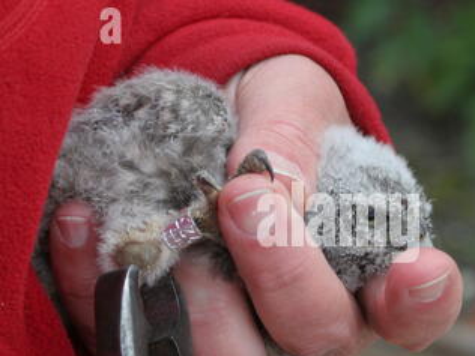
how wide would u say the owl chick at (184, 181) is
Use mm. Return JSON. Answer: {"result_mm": 52}
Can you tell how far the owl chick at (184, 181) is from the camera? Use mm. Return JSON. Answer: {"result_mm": 416}
